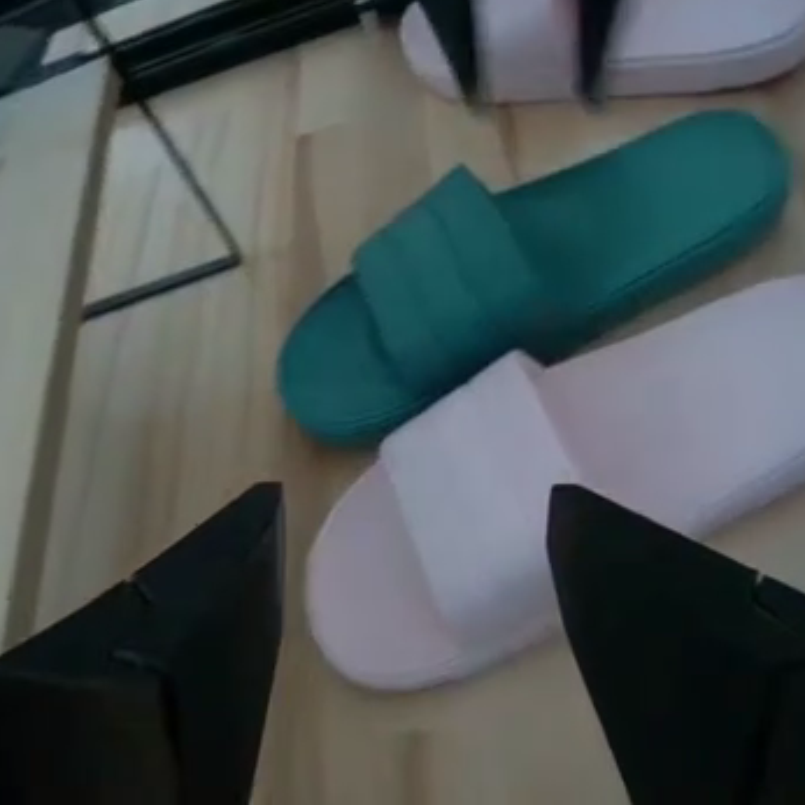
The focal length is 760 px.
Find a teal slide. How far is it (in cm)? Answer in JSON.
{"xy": [519, 268], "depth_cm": 32.0}
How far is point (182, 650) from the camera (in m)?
0.06
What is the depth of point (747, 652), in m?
0.06
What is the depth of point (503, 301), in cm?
32.1
